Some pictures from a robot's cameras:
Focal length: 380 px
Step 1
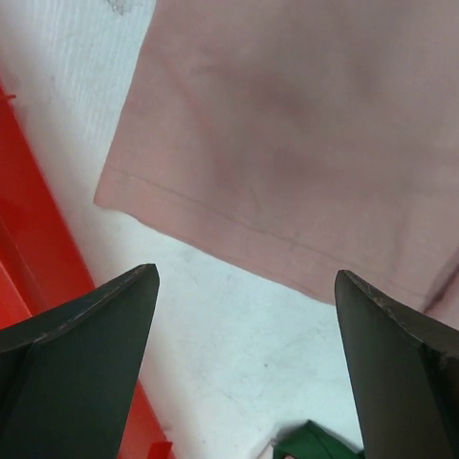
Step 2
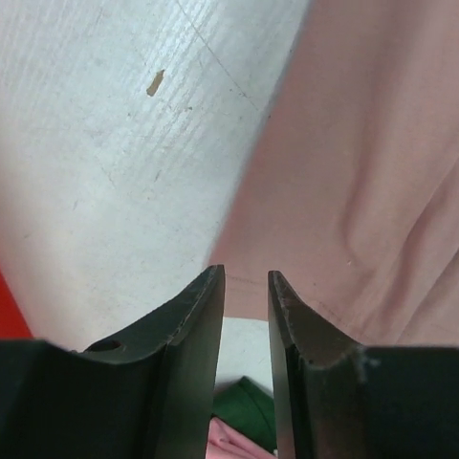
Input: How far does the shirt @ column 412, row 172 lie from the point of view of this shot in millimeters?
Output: 180 mm
